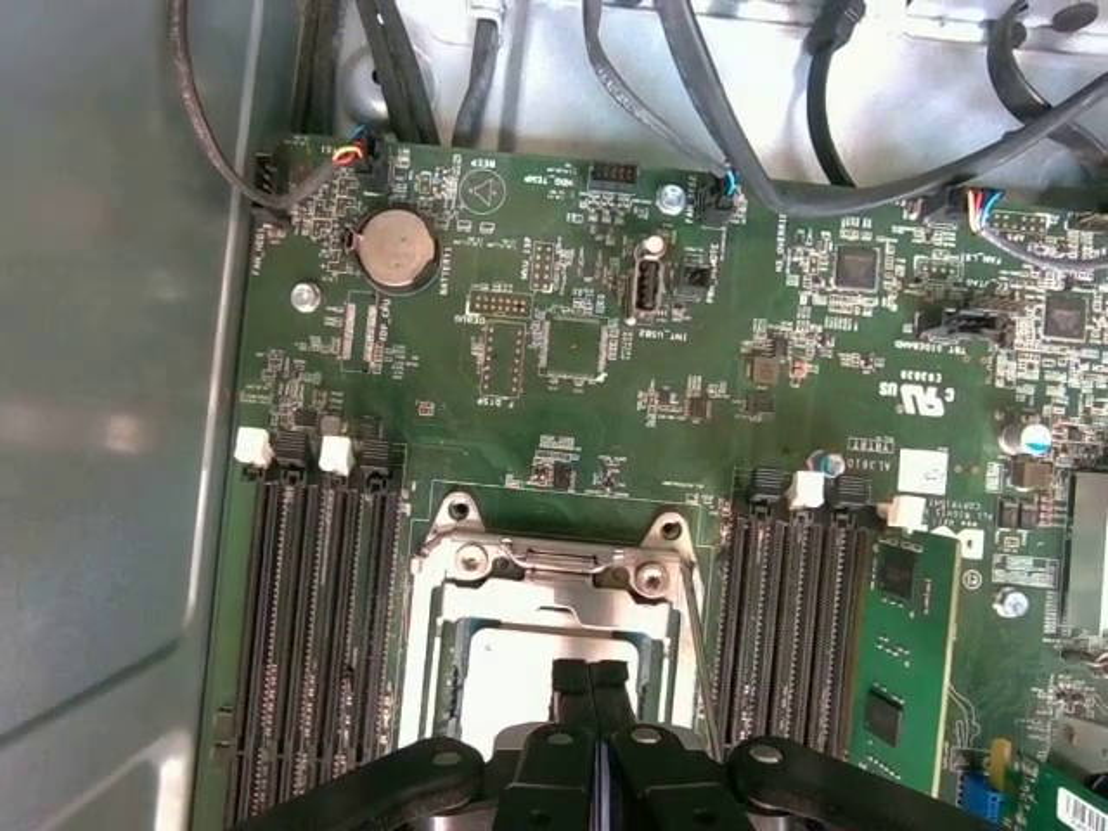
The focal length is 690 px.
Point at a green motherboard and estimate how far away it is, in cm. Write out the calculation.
Pixel: (591, 347)
Opposite edges: (227, 488), (1072, 488)
Apparent span = 1072 - 227 = 845 px
Real span ≈ 22.5 cm
Depth = focal length · real span / apparent span = 690 · 22.5 / 845 = 18.4 cm
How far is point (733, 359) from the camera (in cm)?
18.3
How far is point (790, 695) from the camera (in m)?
0.178
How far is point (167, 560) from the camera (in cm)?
16.1
